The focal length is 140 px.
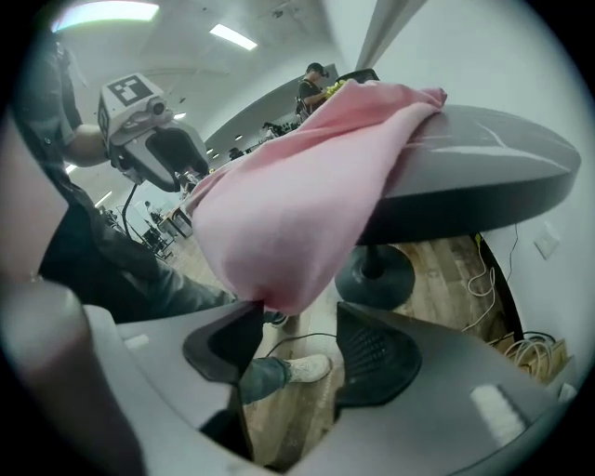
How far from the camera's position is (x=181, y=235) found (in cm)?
306.7

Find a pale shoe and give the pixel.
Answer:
(311,369)

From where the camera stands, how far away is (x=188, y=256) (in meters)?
2.04

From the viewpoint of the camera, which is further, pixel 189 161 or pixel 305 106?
pixel 305 106

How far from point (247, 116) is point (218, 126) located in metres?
1.01

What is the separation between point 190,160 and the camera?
161 mm

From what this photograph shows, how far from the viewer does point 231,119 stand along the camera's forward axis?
3.45 m

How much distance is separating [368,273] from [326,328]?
35.3 cm

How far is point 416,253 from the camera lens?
2.233ft

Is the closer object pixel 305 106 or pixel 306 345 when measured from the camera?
pixel 306 345

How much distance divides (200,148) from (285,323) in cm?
84.7

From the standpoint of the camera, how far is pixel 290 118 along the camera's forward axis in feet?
12.76

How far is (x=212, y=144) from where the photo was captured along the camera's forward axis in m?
4.03

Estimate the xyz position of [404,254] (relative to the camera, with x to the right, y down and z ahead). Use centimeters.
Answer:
(58.3, 11.3, 68.1)

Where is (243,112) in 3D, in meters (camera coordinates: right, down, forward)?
(-1.797, -3.794, 3.358)

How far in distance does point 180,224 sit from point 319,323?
4123mm

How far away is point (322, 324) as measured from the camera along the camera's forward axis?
2.086ft
